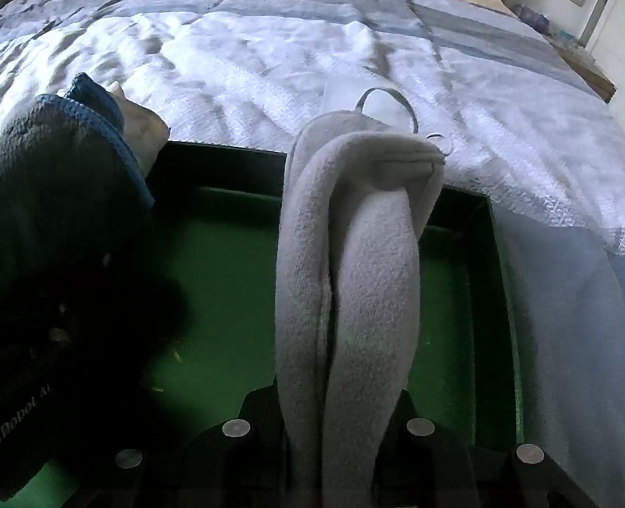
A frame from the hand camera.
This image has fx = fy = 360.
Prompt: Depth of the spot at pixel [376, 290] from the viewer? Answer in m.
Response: about 0.091 m

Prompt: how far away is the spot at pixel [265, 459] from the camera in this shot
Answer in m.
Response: about 0.071 m

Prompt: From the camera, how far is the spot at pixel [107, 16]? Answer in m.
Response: about 0.415 m

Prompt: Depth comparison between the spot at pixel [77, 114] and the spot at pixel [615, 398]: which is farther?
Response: the spot at pixel [615, 398]

